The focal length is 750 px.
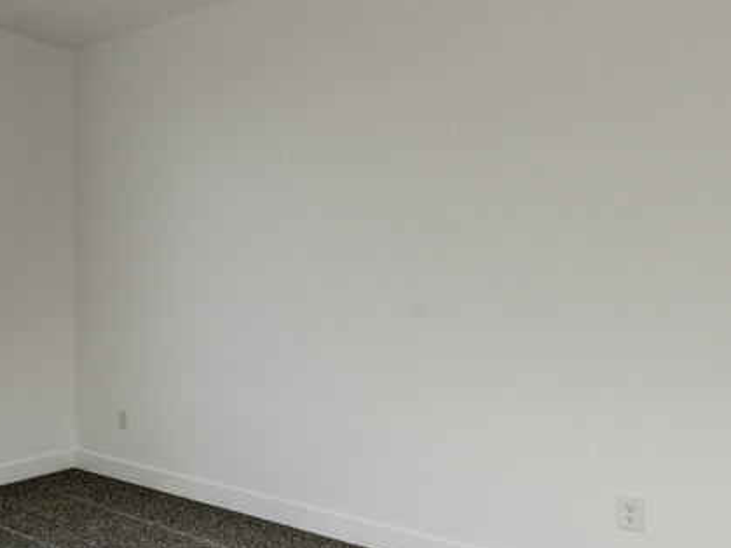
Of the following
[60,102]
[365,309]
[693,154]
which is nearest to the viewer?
[693,154]

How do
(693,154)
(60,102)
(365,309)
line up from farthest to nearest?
1. (60,102)
2. (365,309)
3. (693,154)

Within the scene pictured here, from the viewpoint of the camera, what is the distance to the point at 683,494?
2914 millimetres

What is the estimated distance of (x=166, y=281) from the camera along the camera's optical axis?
4.11 m

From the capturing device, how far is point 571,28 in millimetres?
3092

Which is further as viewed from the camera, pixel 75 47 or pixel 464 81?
pixel 75 47

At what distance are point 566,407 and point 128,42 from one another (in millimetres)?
3061

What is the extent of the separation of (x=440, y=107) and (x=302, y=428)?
1.60 metres

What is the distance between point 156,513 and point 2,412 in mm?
1116

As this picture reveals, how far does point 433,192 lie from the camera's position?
3361 mm

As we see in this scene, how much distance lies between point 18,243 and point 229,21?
1735 millimetres

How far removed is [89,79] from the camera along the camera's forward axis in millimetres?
4396

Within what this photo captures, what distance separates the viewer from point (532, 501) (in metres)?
3.15

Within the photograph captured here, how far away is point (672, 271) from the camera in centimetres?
293

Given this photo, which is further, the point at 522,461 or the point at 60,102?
the point at 60,102

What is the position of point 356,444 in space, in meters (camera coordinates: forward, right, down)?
(3.52, -0.08, 0.78)

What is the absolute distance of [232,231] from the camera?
3.89 m

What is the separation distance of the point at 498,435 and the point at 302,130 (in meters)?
1.64

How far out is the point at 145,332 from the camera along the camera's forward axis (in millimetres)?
4182

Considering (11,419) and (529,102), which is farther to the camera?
(11,419)

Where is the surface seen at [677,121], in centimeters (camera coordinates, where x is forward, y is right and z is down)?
(292, 99, -52)

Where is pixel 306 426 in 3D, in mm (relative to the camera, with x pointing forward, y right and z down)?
(3662, -318, 743)

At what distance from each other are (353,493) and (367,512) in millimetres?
102
